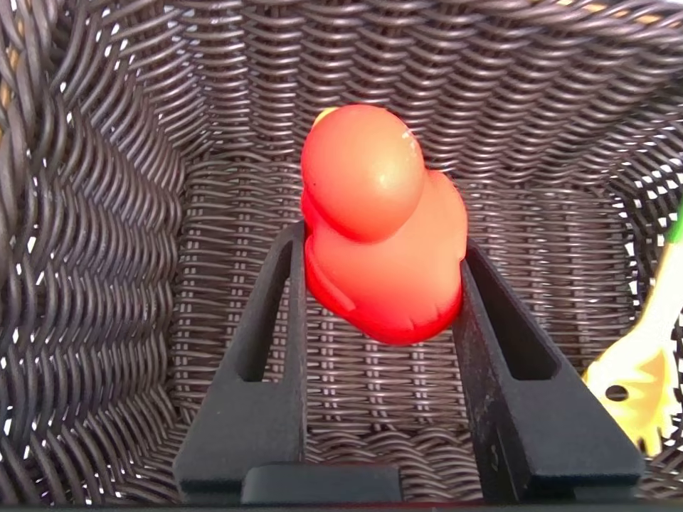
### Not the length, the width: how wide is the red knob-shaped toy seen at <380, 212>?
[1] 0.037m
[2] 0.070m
1

